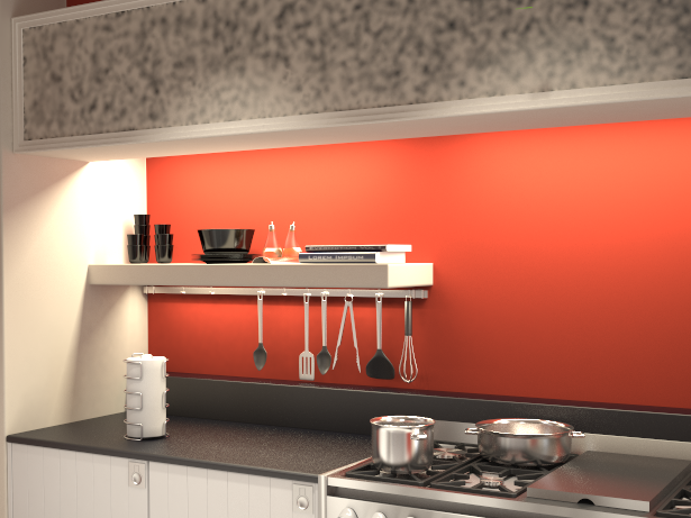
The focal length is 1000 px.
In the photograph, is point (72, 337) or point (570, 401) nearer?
point (570, 401)

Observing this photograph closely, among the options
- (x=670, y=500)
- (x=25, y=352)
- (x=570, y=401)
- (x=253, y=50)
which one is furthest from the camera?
(x=25, y=352)

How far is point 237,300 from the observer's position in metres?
4.14

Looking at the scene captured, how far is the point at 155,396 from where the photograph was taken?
140 inches

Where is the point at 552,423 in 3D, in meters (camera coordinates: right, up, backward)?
(0.68, -0.54, -3.32)

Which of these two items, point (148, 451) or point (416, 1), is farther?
point (148, 451)

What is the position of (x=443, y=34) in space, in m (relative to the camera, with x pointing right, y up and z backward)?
(0.28, 0.64, -2.88)

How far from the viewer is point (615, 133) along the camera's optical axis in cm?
340

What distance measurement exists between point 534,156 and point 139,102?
1.38 meters

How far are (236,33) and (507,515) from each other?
171 cm

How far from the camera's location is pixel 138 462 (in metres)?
3.35

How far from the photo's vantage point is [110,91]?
11.4 feet

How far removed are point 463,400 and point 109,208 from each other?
5.60ft

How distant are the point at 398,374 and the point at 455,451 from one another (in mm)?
498

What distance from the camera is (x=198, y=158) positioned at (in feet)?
13.9

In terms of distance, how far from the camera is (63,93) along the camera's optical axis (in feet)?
11.8

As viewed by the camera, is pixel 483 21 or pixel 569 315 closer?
pixel 483 21

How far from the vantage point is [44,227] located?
3834 mm

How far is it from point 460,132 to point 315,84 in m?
0.50

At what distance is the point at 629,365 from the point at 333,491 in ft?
3.64

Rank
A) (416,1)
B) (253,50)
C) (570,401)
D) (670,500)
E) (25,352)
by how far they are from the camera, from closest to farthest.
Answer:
(670,500), (416,1), (253,50), (570,401), (25,352)

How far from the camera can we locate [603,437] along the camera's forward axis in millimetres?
3273

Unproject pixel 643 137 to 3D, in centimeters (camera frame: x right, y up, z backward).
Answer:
(98, 40, -336)
